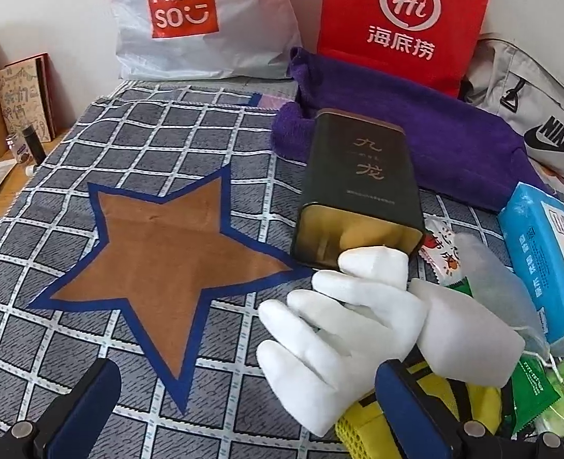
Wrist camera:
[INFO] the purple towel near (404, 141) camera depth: 9.4 inches
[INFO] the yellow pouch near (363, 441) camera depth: 5.0 inches
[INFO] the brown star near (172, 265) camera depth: 8.2 inches
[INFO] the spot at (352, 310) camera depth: 6.9 inches
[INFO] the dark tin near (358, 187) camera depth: 7.5 inches
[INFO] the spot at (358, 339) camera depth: 6.3 inches
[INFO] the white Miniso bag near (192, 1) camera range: 11.0 inches
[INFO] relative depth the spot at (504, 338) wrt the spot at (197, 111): -8.5 inches
